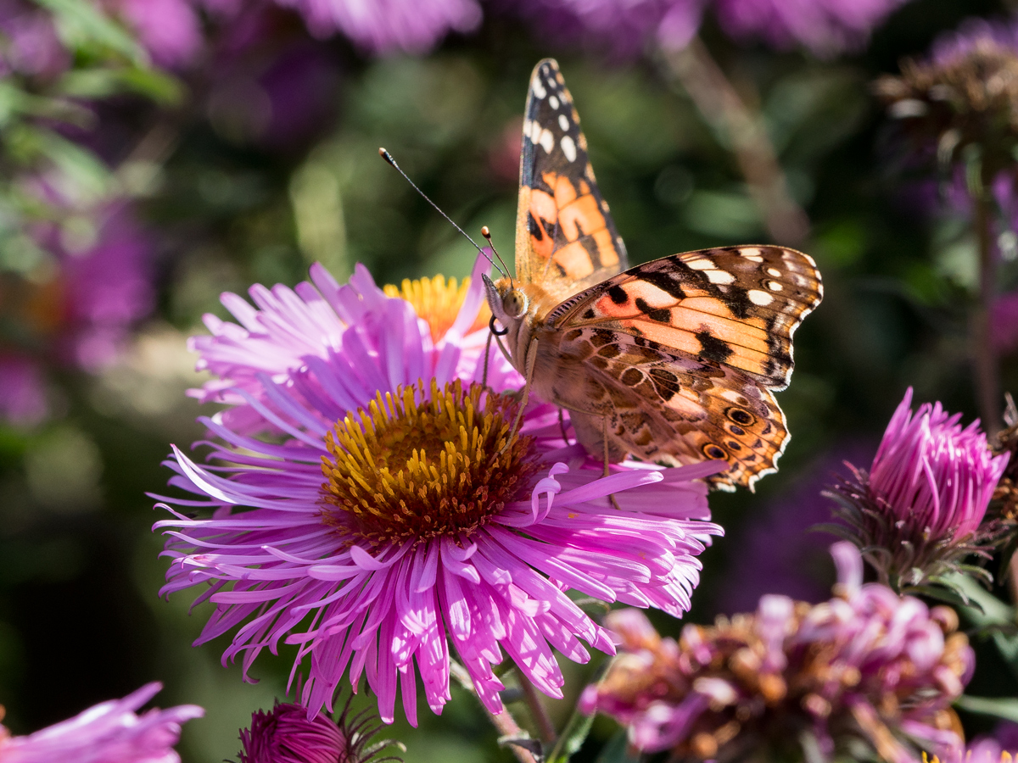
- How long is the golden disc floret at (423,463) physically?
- 1.5 cm
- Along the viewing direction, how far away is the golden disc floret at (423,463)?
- 10.0 cm
